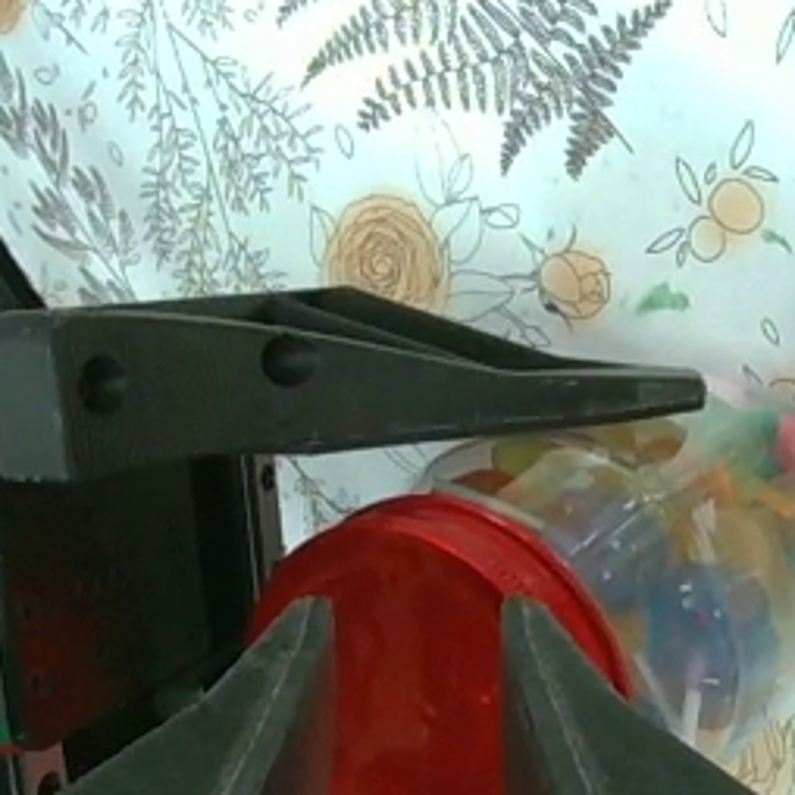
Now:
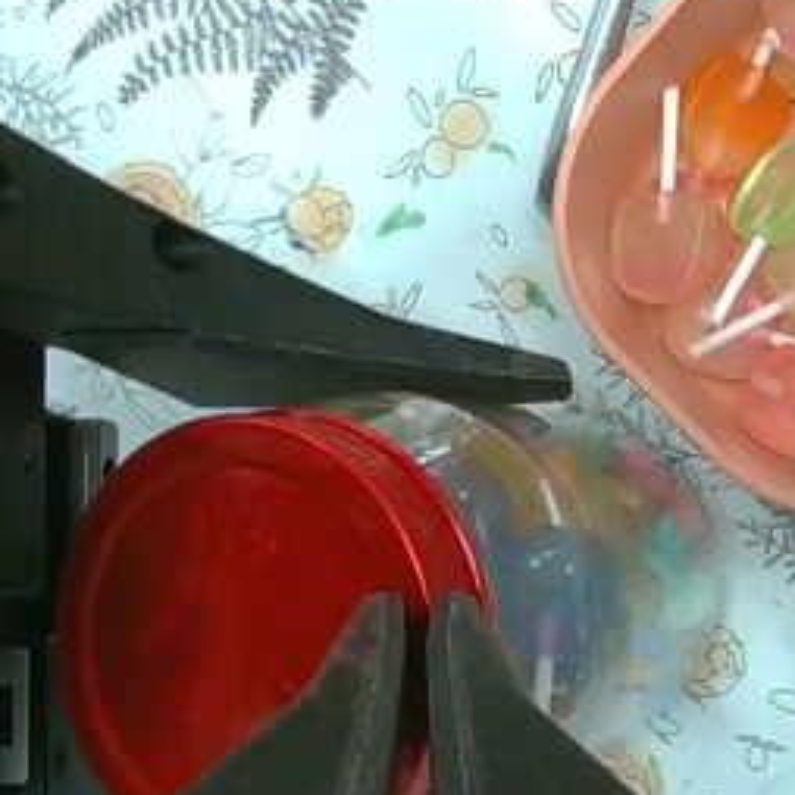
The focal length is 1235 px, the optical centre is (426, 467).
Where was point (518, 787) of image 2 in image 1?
on the gripper
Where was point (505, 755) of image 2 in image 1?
on the gripper
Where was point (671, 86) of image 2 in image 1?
out of view
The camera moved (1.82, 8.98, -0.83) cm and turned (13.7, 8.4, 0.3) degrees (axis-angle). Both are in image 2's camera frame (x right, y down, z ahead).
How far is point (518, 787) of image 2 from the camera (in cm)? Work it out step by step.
Match in image 1: it moves with the camera, so can't triangulate
Depth by eye ~ 8.8 cm
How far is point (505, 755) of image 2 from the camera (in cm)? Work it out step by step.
Match in image 1: it moves with the camera, so can't triangulate
Depth by eye ~ 9.4 cm
